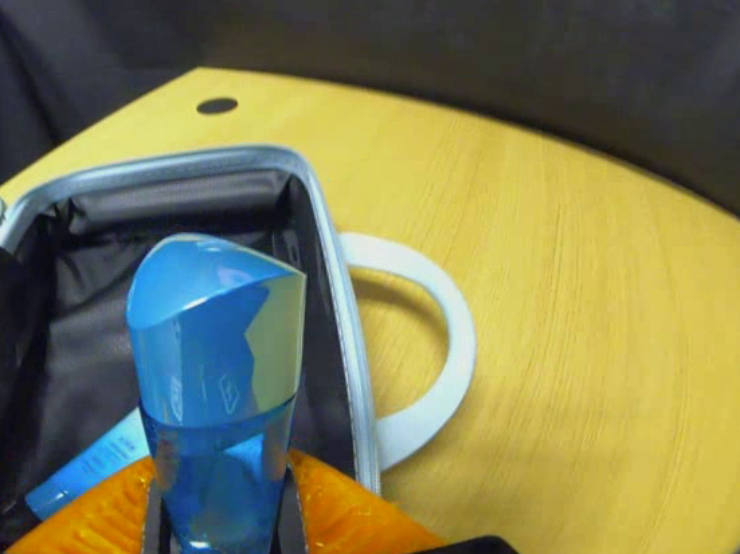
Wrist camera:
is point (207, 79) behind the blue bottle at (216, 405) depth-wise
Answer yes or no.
yes
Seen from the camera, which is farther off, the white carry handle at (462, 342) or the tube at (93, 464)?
white carry handle
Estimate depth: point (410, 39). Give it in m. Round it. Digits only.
0.47
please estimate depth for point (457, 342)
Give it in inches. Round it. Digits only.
9
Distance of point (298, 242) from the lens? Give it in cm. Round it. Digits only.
30
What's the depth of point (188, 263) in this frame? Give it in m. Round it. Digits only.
0.08
